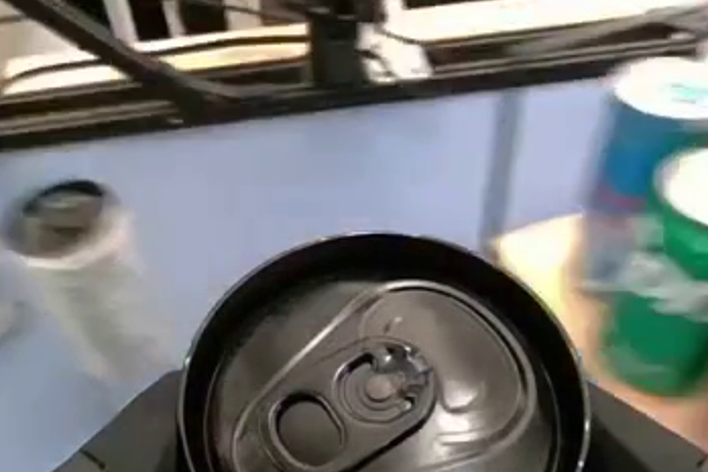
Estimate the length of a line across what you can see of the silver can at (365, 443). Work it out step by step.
True size: about 5.4 cm
Opposite edges: (182, 443), (588, 443)
Size in the image = 588 - 182 = 406 px
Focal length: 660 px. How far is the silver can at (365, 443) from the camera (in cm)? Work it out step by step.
Distance = focal length * true size / size in the image = 660 * 5.4 / 406 = 8.8 cm
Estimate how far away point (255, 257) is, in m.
0.512
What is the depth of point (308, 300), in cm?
9.9
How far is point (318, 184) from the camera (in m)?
0.568
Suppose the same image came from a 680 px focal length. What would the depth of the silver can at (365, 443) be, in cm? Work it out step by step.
Distance = focal length * true size / size in the image = 680 * 5.4 / 406 = 9.0 cm
